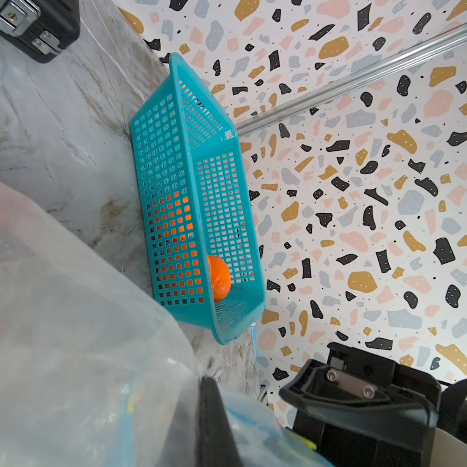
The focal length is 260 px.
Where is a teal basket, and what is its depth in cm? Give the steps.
Pixel: (197, 216)
Edges: (172, 54), (216, 339)
Size in the image = √((216 − 172)² + (339 − 54)²) = 288 px
Physical size ≈ 32.4 cm
Distance from the camera = focal length × physical size / size in the image = 260 × 32.4 / 288 = 29.2 cm
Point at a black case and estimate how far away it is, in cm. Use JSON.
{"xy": [49, 34], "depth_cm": 23.5}
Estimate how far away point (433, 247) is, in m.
0.614
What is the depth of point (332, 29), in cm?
54.8
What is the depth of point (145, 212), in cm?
37.2
